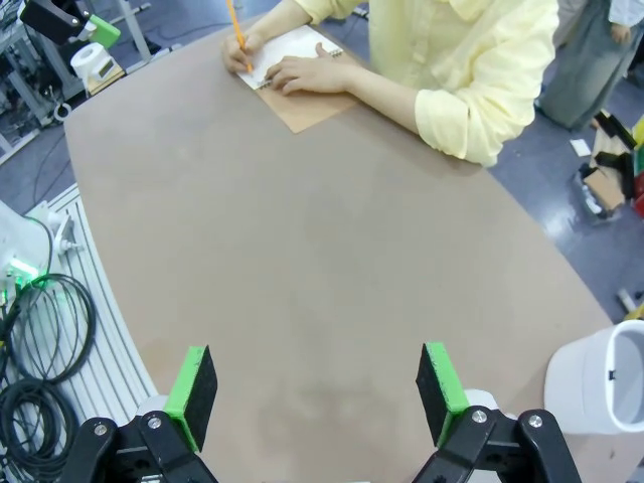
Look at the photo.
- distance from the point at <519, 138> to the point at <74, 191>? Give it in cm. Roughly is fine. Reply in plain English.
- The segment joining the point at <519, 138> and the point at <74, 191> has a length of 204 centimetres.
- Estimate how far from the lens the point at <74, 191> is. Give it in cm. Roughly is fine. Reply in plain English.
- The camera sees the point at <74, 191> at a depth of 71 centimetres.
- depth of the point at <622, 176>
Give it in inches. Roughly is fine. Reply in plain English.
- Measured from the camera, the point at <622, 176> is 65 inches away.
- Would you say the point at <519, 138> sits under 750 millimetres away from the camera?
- no
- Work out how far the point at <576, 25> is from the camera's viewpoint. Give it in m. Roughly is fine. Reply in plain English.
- The distance from the camera to the point at <576, 25> is 1.22 metres.
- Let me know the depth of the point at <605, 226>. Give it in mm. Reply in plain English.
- The depth of the point at <605, 226> is 1541 millimetres.
